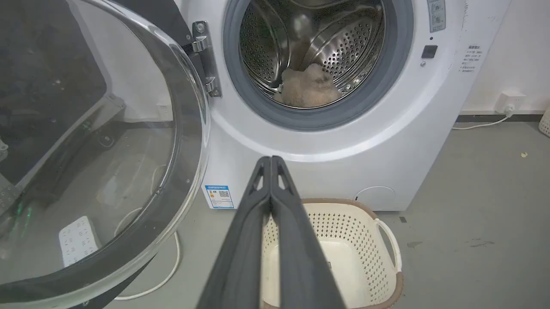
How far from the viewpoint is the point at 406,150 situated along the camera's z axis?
1.601 feet

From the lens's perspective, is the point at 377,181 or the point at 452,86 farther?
the point at 377,181

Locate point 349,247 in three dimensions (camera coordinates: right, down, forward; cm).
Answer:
(20.5, 27.0, 57.3)

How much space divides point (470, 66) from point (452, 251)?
0.494m

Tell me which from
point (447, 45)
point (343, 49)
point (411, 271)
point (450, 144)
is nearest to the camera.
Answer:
point (447, 45)

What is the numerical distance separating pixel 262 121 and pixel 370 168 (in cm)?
29.5

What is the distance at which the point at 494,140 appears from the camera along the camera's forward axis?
0.906 meters

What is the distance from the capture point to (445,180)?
0.751 m

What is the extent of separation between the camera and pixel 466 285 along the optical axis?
48.8 centimetres

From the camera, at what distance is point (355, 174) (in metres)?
0.544

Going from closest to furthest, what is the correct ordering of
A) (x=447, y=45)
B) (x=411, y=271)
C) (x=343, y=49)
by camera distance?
1. (x=447, y=45)
2. (x=411, y=271)
3. (x=343, y=49)

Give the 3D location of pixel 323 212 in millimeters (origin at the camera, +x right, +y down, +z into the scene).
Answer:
(129, 165, 550)

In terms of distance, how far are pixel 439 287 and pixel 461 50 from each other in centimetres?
53.9

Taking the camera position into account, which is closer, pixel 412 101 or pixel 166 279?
pixel 412 101

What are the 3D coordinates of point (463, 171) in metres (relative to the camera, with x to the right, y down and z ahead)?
(0.724, 0.084, 0.777)

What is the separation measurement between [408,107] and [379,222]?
0.259 m

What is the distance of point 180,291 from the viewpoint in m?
0.524

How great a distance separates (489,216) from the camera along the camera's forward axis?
0.626 m

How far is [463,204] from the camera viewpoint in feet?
2.192

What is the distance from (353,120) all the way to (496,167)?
2.528 feet

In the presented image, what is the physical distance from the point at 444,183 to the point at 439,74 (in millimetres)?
538

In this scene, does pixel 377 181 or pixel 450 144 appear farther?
pixel 450 144

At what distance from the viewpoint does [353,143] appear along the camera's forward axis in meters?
0.502
